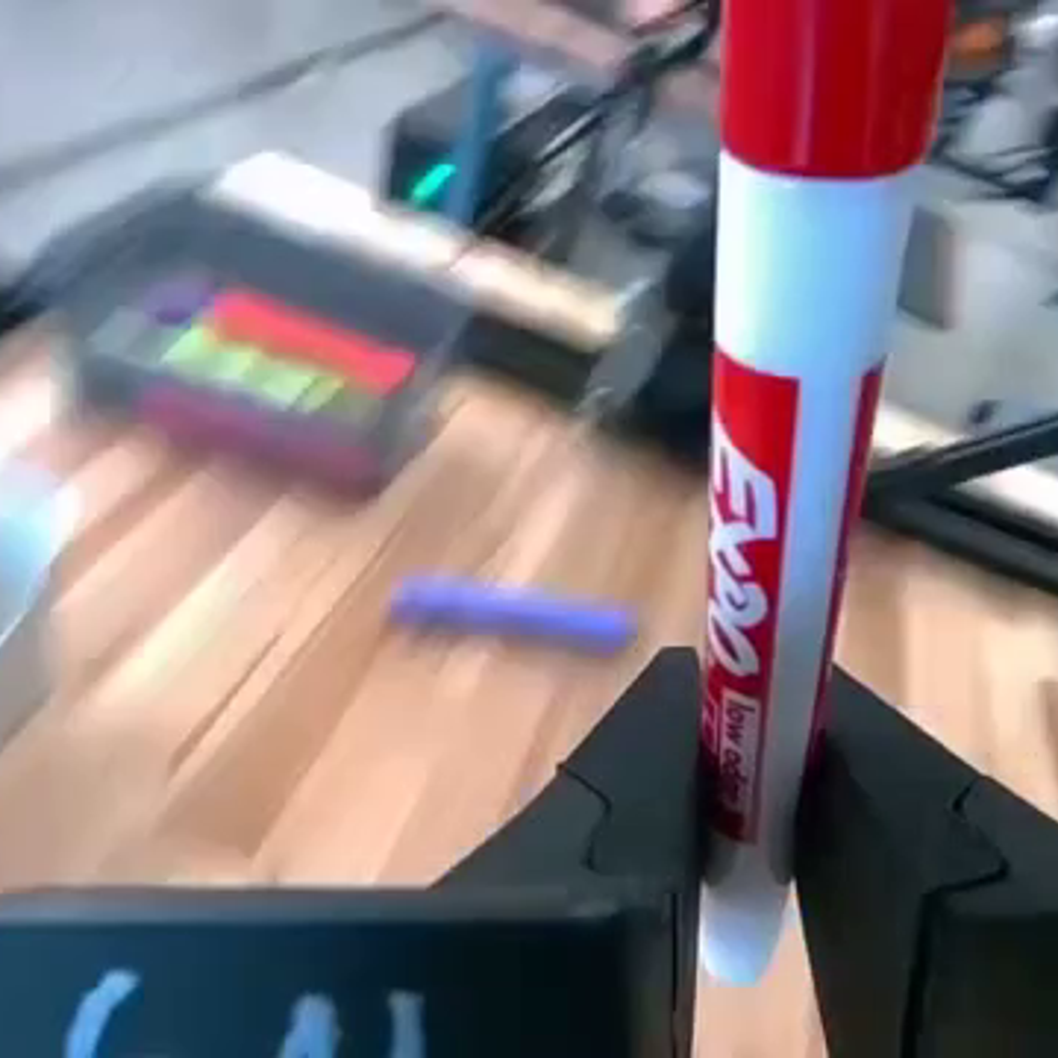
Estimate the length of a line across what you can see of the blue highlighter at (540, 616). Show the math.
Real span: about 12.2 cm
Endpoints: (396, 594), (634, 631)
Apparent span = sqrt((634 - 396)^2 + (631 - 594)^2) = 241 px
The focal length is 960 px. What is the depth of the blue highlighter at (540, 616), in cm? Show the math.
Distance from the camera = focal length * real span / apparent span = 960 * 12.2 / 241 = 48.6 cm
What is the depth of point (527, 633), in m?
0.484
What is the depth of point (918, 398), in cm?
269.6
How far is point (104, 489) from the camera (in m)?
0.466
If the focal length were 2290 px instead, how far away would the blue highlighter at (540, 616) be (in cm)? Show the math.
Distance from the camera = focal length * real span / apparent span = 2290 * 12.2 / 241 = 115.9 cm
